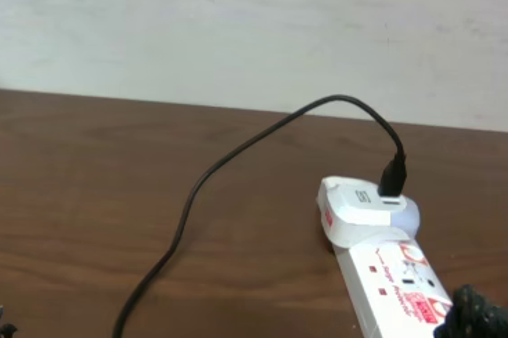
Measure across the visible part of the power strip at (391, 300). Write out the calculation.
True size ~ 6.1 cm
Endpoints: (357, 314), (439, 283)
Size in pixels = sqrt((439 - 357)**2 + (314 - 283)**2) = 88 px
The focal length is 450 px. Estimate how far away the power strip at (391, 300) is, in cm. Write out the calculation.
Depth = focal length * true size / size in pixels = 450 * 6.1 / 88 = 31.2 cm
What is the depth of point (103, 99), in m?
0.618
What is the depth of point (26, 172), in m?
0.446
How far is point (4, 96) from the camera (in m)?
0.604
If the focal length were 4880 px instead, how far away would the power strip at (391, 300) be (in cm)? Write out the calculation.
Depth = focal length * true size / size in pixels = 4880 * 6.1 / 88 = 338.3 cm
